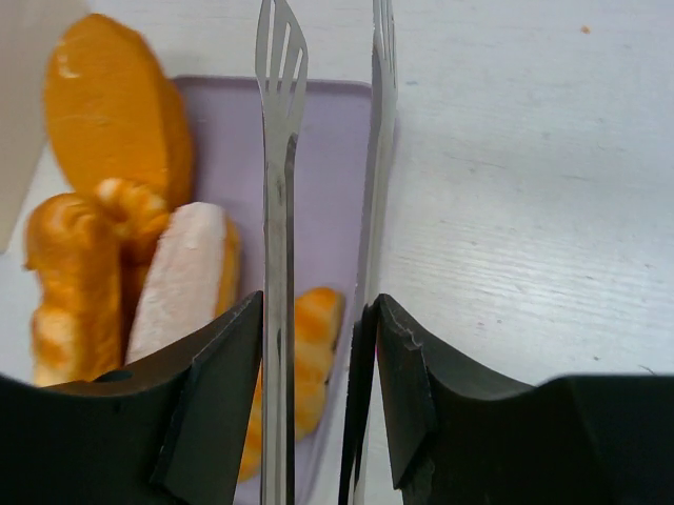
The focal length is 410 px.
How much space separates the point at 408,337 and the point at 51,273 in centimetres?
20.2

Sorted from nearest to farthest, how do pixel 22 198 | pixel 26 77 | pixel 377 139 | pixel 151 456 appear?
1. pixel 151 456
2. pixel 377 139
3. pixel 26 77
4. pixel 22 198

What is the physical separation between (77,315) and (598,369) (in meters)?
0.282

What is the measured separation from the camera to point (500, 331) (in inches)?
9.68

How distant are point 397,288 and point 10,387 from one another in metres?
0.243

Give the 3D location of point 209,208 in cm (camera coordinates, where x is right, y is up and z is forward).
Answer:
(-8.5, 3.3, 27.1)

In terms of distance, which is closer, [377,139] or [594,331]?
[594,331]

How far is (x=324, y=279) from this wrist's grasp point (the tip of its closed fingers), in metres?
0.136

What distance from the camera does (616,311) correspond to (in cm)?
22.7

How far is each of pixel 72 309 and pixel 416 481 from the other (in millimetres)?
202

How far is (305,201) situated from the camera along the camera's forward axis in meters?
0.300

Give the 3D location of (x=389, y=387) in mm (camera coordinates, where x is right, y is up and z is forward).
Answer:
(15, -36, 115)

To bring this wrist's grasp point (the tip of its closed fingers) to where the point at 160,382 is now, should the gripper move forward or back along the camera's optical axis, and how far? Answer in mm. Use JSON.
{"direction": "back", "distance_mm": 79}

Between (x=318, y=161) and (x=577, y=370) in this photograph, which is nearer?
(x=577, y=370)

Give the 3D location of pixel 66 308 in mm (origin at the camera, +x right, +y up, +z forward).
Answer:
(-140, -26, 211)

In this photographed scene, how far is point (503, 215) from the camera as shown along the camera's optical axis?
25.5 centimetres

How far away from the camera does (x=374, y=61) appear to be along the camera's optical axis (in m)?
0.299

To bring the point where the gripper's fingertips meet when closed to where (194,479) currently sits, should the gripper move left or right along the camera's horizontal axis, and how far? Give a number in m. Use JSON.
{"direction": "left", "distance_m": 0.021}

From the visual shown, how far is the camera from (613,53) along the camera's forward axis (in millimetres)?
248

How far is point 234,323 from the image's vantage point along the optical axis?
11.2cm

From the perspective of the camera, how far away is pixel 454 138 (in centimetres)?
27.3

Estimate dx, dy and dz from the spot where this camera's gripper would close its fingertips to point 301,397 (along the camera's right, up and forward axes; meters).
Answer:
(-0.014, -0.064, 0.091)

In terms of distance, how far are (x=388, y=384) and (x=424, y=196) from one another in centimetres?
17.9

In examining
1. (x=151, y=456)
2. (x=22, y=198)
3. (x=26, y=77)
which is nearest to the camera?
(x=151, y=456)

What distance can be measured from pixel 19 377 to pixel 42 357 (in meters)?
0.228

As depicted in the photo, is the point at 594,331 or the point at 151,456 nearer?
the point at 151,456

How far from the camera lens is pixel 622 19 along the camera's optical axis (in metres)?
0.248
